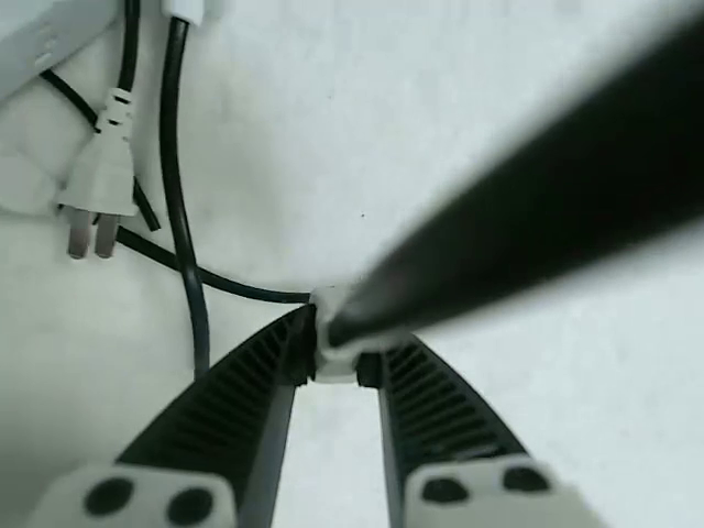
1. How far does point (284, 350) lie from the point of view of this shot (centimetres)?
Around 11.4 cm.
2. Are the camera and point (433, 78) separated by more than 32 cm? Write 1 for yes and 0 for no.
0
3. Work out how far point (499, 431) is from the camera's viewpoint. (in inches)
3.5 in or so.
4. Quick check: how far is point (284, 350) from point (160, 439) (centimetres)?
They're about 3.5 cm apart.
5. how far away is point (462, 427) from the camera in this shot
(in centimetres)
That's 9.0 cm.
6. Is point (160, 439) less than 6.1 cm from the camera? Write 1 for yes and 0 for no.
0
